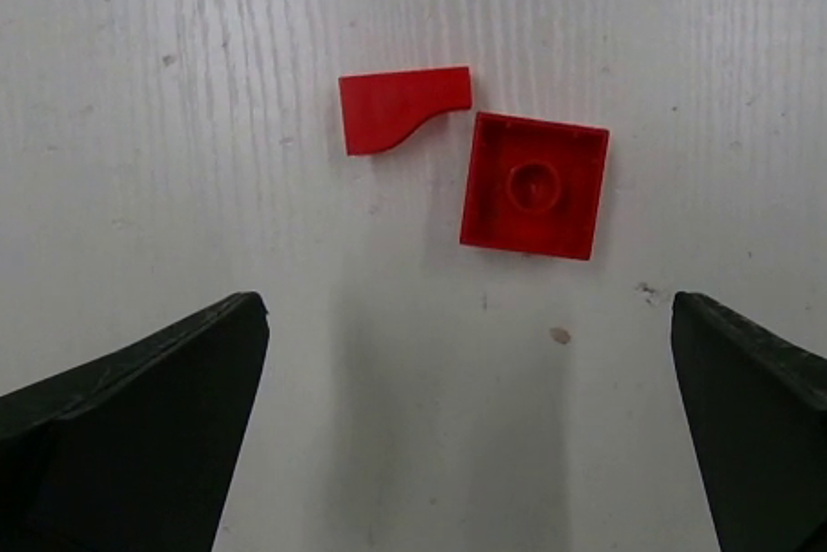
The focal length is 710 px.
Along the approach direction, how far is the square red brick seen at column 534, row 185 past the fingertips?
1.3 in
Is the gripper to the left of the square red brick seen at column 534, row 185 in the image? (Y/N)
Y
